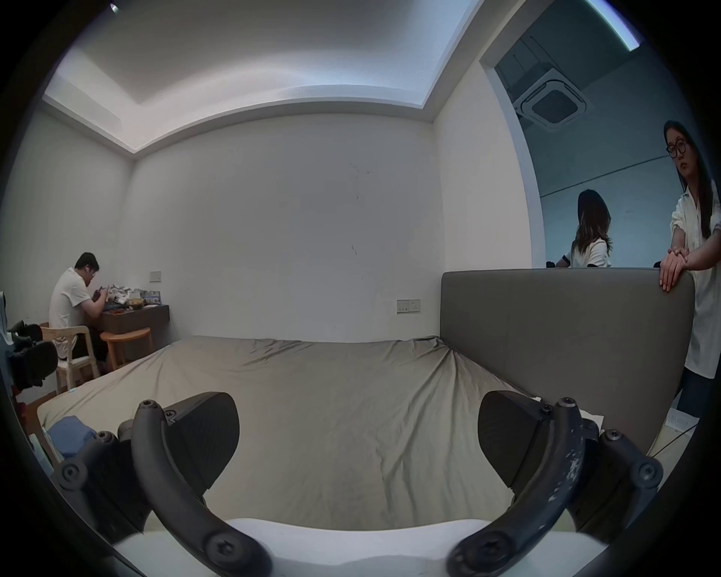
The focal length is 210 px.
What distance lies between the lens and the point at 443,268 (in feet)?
4.978

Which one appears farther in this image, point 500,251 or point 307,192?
point 307,192

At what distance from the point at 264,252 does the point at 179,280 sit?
833mm

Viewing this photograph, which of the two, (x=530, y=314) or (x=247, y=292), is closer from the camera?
(x=530, y=314)

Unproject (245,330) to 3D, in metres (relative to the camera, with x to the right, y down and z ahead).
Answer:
(-0.857, 0.303, 1.413)

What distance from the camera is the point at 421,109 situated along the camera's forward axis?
130.6 centimetres

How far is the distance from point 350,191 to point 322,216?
0.280 meters

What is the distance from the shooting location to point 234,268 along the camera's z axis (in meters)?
1.385

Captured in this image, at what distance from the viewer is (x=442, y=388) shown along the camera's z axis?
2.592 ft

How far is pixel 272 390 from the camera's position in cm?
77.1

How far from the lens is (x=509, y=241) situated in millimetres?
830

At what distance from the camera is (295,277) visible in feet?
4.693

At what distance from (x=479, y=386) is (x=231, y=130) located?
2.502 metres

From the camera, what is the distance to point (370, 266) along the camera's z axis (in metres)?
1.472

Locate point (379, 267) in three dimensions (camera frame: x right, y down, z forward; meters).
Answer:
(0.128, -0.149, 1.477)

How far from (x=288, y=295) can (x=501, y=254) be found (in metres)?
1.329

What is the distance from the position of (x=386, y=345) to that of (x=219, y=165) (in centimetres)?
195.2

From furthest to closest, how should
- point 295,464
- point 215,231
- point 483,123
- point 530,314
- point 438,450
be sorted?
1. point 215,231
2. point 483,123
3. point 530,314
4. point 438,450
5. point 295,464

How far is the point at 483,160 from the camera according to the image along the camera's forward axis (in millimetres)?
927

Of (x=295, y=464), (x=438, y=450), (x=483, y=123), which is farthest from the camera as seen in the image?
(x=483, y=123)

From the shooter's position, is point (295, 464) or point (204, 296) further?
point (204, 296)

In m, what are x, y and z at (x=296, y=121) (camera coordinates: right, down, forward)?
(-0.533, -1.388, 1.360)

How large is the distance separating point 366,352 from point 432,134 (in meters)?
1.824
